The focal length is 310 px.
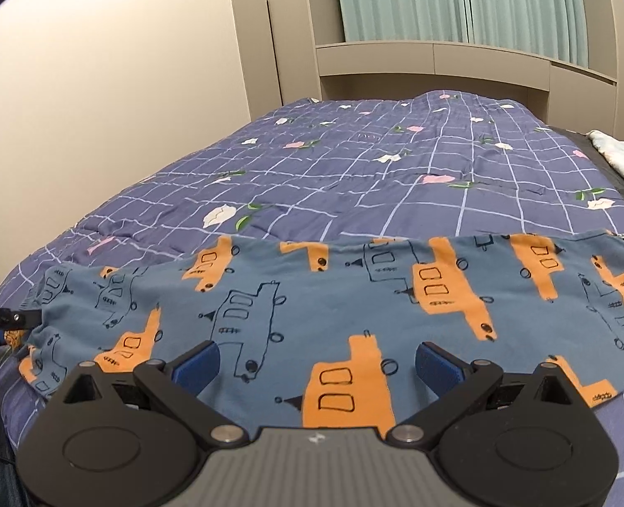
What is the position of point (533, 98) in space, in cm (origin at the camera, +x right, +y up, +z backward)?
(125.1, 91.1, -124.3)

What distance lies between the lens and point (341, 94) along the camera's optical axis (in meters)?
1.817

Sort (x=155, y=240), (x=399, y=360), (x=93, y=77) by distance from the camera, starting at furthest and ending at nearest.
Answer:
(x=93, y=77) → (x=155, y=240) → (x=399, y=360)

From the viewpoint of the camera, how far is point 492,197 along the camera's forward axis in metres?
0.308

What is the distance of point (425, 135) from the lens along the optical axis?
0.585 meters

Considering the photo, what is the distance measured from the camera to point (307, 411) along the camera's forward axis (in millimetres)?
137

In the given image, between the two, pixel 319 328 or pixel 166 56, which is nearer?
pixel 319 328

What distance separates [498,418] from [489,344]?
0.403 ft

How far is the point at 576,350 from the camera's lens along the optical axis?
13.2 cm

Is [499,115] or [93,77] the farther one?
[93,77]

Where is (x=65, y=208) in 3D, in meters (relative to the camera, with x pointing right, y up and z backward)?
(-1.058, 0.210, -0.993)

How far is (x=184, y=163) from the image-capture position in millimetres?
657

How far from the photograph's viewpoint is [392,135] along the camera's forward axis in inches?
24.50

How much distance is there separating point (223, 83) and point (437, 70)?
4.199 feet

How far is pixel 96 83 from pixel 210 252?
1.353 metres

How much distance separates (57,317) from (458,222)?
1.317 ft

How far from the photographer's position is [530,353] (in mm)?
141

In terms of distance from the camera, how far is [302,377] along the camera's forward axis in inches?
6.11

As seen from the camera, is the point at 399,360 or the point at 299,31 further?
the point at 299,31

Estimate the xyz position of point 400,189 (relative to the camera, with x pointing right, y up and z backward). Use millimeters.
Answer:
(106, 78, -355)

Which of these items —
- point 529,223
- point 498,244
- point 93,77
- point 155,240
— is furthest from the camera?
point 93,77

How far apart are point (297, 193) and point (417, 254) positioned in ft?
0.709

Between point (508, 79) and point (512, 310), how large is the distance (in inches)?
66.34
